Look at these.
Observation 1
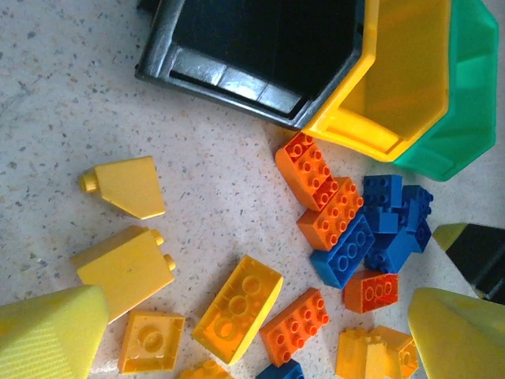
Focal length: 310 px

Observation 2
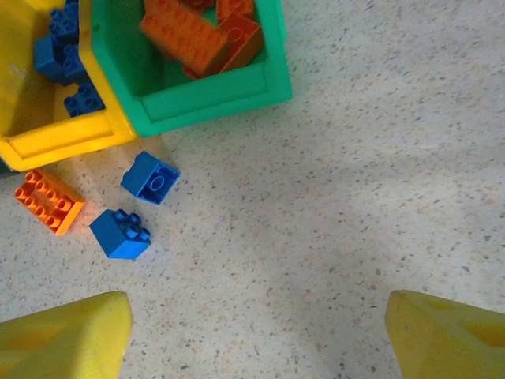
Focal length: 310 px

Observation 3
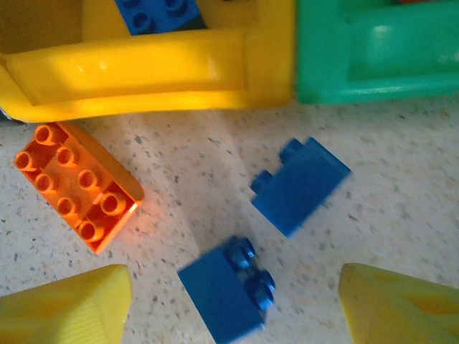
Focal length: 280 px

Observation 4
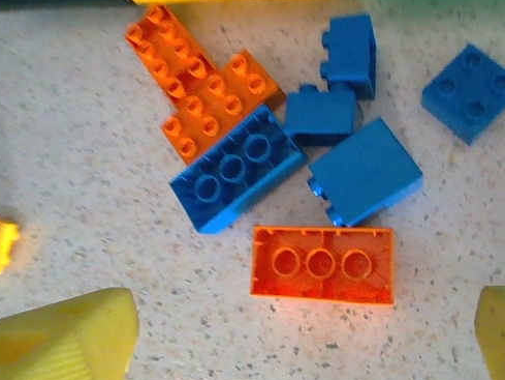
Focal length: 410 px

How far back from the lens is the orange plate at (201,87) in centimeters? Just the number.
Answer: 21.8
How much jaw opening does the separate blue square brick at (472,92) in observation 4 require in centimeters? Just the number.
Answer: 3.4
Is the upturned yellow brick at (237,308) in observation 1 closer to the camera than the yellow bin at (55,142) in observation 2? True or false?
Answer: true
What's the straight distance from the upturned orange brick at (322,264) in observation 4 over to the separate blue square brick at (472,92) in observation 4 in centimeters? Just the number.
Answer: 10.1
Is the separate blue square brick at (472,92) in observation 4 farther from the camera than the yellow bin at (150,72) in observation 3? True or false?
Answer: true
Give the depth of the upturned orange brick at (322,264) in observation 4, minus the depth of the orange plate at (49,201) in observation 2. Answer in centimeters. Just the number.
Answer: -7.5
